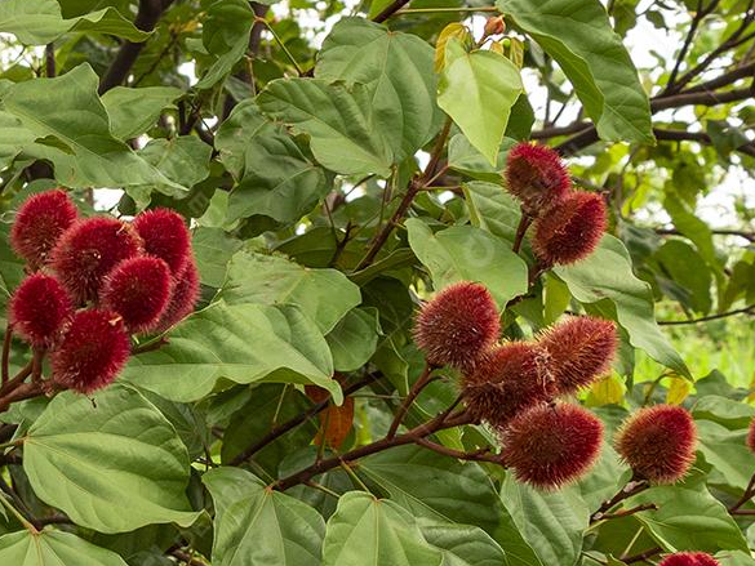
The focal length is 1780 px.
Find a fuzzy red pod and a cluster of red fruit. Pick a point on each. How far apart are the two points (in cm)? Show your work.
Fuzzy red pod: at (551, 445), depth: about 83.8 cm
Cluster of red fruit: at (97, 285), depth: about 76.7 cm
Offset across the image: about 21.6 cm
Depth offset = 83.8 - 76.7 = 7.1 cm
Total distance = sqrt(offset across the image^2 + depth offset^2) = sqrt(21.6^2 + 7.1^2) = 22.7 cm
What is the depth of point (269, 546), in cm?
87.0
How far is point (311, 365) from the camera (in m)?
0.833
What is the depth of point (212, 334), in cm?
83.4
